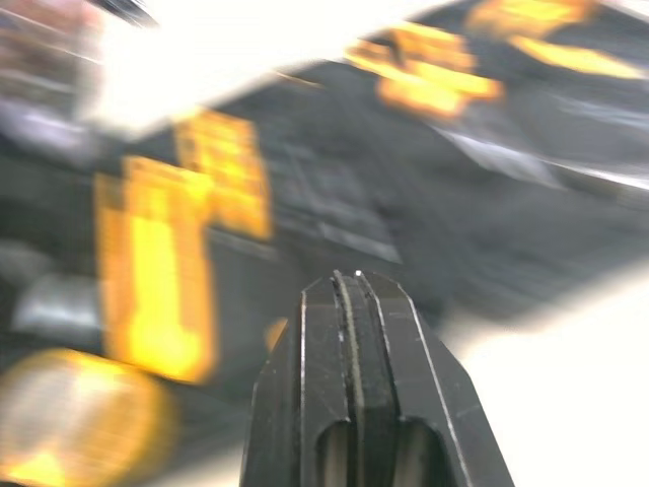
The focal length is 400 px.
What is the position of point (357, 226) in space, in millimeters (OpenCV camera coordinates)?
(14, -8, 179)

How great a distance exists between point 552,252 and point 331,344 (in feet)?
0.38

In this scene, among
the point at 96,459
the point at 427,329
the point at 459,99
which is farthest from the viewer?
the point at 459,99

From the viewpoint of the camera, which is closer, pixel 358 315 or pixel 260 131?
pixel 358 315

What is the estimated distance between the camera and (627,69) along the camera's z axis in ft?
0.58

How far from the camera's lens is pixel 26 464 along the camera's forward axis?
0.459 feet

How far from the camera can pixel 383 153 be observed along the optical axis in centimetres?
19.9

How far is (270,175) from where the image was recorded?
8.25 inches

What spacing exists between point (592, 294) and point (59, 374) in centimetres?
20.4

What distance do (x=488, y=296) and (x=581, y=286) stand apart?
1.28 inches

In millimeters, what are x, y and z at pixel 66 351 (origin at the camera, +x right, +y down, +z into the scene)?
(-108, 44, 162)

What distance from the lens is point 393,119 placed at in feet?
0.69

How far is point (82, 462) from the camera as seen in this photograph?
5.59 inches

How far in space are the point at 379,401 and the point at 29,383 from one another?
0.16 m

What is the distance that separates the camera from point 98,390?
152mm

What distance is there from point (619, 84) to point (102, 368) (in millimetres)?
251

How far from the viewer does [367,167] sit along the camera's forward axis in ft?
0.64

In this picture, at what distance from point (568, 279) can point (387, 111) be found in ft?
0.41

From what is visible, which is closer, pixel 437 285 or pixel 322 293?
pixel 322 293

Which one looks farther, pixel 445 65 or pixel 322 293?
pixel 445 65

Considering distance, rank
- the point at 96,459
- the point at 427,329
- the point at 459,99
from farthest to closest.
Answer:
1. the point at 459,99
2. the point at 96,459
3. the point at 427,329

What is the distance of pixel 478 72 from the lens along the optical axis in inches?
8.36

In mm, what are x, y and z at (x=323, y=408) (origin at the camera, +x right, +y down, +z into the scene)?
(0, 23, 57)
